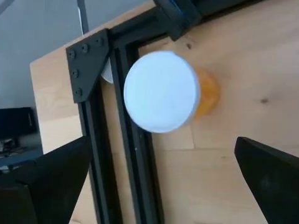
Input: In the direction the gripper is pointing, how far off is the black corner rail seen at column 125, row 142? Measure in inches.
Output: 3 inches
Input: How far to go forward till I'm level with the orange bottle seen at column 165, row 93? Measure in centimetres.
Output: 1 centimetre
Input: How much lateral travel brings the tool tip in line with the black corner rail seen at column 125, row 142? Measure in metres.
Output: 0.03 metres left
